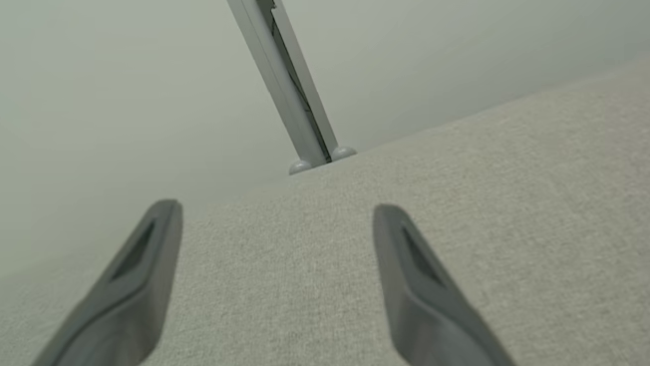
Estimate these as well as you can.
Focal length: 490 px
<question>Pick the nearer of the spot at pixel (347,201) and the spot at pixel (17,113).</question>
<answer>spot at pixel (347,201)</answer>
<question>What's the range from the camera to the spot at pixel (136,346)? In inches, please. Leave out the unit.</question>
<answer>3.1</answer>
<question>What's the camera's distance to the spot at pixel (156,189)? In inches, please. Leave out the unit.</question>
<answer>30.6</answer>
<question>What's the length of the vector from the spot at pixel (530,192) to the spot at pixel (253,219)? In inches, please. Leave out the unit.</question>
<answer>8.1</answer>
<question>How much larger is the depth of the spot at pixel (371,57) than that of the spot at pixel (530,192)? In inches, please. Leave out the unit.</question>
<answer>14.6</answer>
